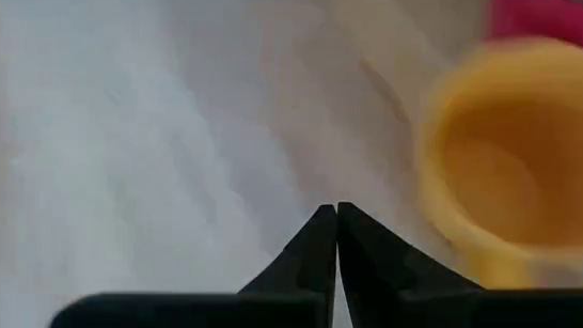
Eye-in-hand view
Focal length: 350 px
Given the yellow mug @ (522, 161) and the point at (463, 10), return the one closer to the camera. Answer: The yellow mug @ (522, 161).
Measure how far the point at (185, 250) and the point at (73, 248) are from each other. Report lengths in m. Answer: 0.084 m.
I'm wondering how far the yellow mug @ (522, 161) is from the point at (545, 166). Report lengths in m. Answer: 0.012 m.
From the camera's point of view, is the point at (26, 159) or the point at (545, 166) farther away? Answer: The point at (26, 159).
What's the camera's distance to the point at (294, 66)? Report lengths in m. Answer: 0.253 m.
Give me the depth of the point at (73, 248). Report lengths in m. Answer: 0.248 m.
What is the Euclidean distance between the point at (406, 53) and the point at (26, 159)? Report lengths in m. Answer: 0.299 m.
